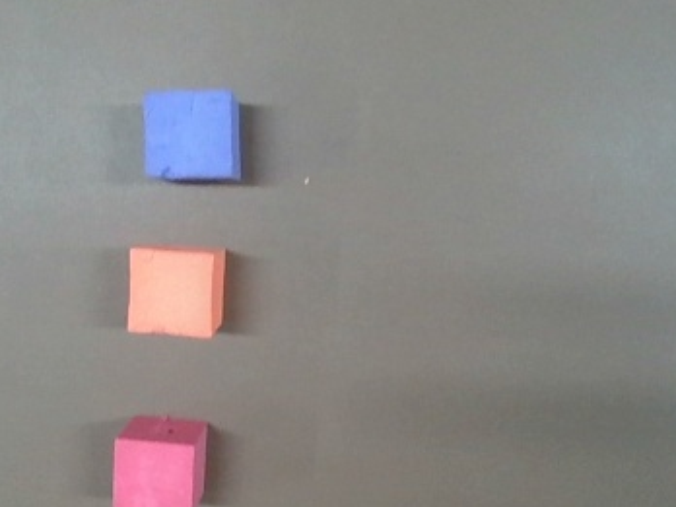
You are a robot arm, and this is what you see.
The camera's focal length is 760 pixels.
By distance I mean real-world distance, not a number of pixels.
The estimated distance from the point at [292, 10] to the point at [131, 344] is 284 millimetres.
From where the picture was taken, the point at [173, 296] is about 523 millimetres away.
Looking through the camera, the point at [148, 78] is about 571 millimetres away.
